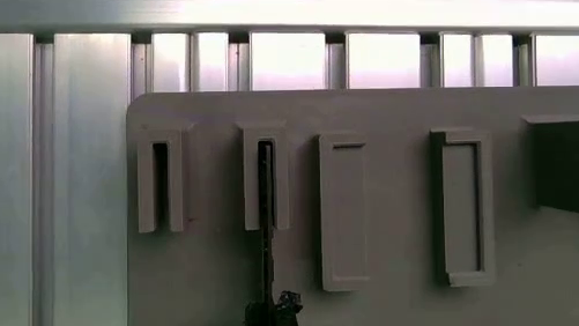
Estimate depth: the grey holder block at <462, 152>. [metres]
0.173m from the camera.
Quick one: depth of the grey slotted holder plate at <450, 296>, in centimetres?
Roughly 18.1cm from the viewpoint.
